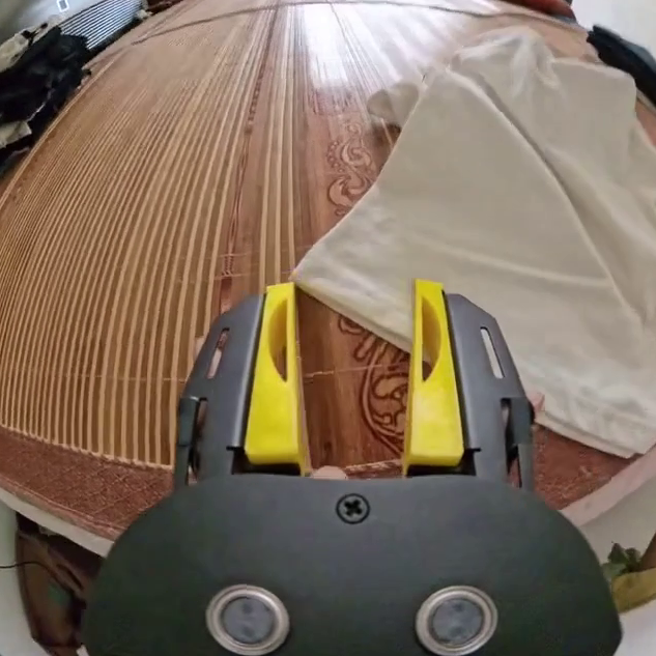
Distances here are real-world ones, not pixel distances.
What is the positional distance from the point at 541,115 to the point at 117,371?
49.7 centimetres

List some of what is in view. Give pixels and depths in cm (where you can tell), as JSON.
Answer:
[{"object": "bamboo mat", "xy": [160, 216], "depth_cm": 28.0}, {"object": "white short sleeve shirt", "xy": [533, 216]}]

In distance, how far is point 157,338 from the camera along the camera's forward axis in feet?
0.750

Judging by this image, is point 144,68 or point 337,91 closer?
point 337,91

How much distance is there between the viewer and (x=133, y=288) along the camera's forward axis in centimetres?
24.9

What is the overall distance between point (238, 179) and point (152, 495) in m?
0.310

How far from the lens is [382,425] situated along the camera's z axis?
0.193 m

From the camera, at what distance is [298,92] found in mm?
348

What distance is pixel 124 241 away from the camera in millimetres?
269

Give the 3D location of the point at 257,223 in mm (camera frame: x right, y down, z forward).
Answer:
(-68, -98, 263)

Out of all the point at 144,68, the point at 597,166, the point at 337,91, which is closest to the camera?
the point at 597,166

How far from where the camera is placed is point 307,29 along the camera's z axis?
0.467 meters

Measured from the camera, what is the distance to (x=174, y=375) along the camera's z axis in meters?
0.216

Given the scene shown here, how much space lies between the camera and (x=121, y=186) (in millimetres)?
305

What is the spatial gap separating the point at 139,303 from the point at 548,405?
0.358 metres

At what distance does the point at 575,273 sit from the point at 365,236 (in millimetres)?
208

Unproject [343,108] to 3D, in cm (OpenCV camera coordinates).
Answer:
(1.6, -29.3, 32.3)

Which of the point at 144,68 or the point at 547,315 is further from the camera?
the point at 144,68
